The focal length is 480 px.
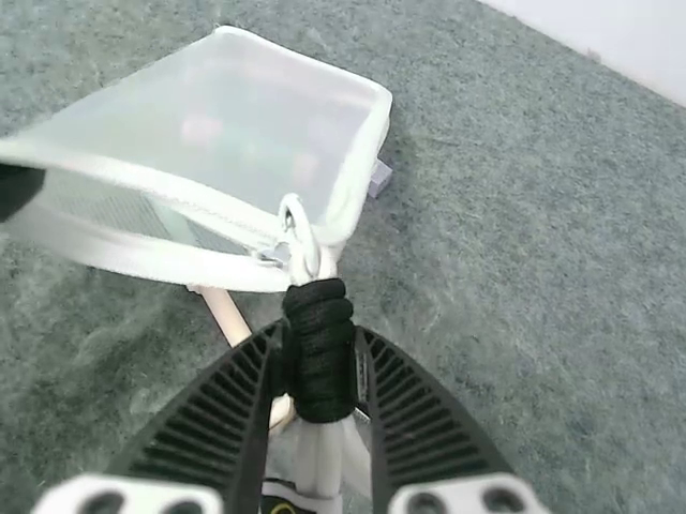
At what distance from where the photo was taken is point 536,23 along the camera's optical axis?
1.259ft

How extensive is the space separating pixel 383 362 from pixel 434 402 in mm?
20

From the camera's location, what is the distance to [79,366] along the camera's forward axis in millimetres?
234

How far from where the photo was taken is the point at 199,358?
0.799 ft

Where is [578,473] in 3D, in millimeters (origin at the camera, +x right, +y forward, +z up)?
(112, 242, -108)

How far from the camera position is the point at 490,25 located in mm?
392

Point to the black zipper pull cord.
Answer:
(318, 347)

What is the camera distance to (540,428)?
0.249 meters

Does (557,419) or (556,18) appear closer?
(557,419)

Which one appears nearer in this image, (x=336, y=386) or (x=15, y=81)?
(x=336, y=386)

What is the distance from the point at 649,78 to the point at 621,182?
4.10 inches

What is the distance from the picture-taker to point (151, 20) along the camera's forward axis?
35.2cm

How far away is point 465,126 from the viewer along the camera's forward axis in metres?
0.338

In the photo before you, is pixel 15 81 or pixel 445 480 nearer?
pixel 445 480

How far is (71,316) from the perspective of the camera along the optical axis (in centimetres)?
24.4

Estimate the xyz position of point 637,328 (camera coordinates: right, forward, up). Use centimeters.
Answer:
(16.5, 28.1, -4.1)

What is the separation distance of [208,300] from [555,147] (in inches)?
9.98

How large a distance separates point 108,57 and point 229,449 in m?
0.329

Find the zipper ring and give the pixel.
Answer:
(295, 229)
